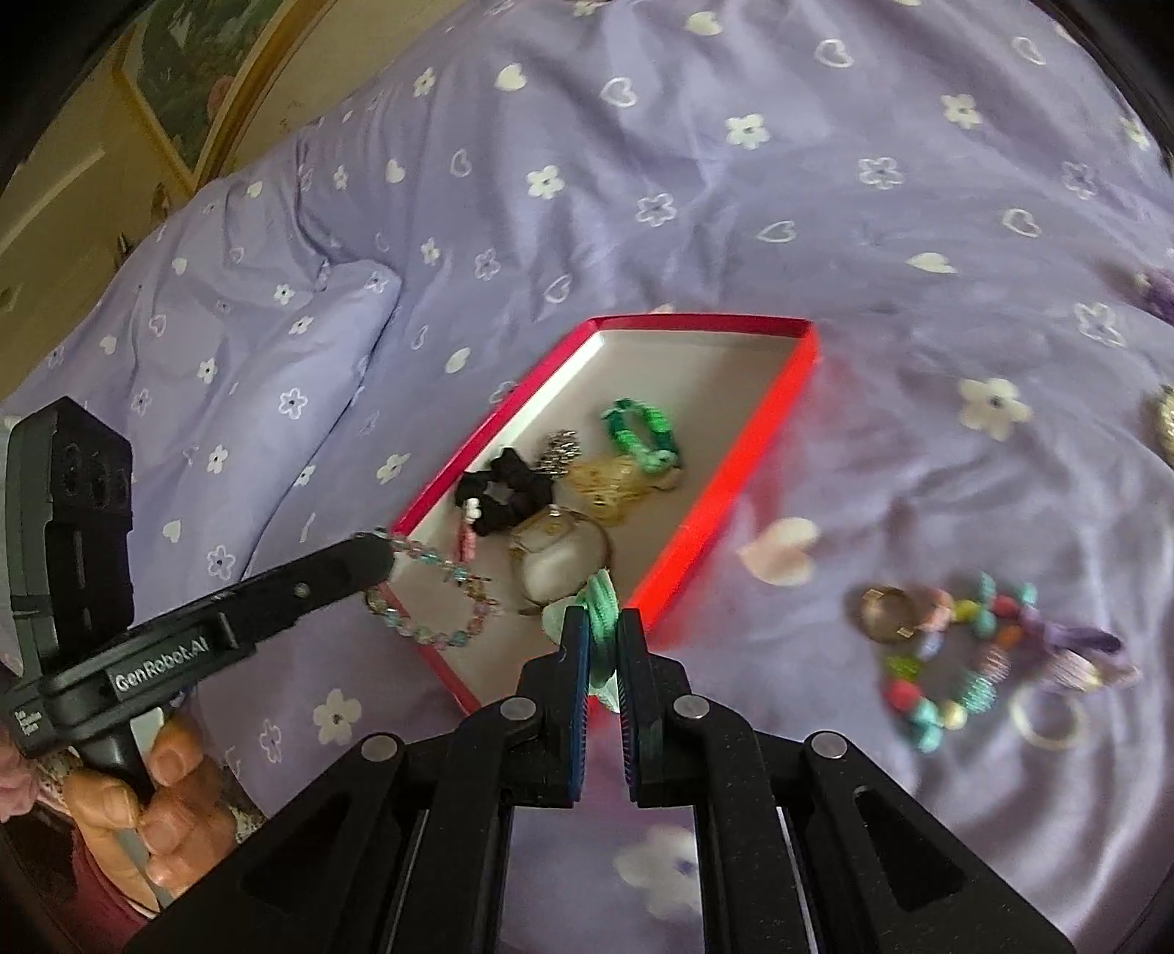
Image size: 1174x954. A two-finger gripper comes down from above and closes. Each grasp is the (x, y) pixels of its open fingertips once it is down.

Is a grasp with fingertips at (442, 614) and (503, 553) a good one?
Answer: Yes

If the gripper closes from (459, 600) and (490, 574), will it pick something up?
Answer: Yes

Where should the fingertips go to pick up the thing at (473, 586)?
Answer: [[453, 615], [498, 564]]

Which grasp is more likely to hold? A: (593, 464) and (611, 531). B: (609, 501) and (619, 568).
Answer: A

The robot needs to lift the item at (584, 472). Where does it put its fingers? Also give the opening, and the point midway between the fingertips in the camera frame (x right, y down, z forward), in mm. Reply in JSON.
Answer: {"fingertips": [[590, 456], [624, 536]], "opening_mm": 76, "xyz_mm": [5, -7, 260]}

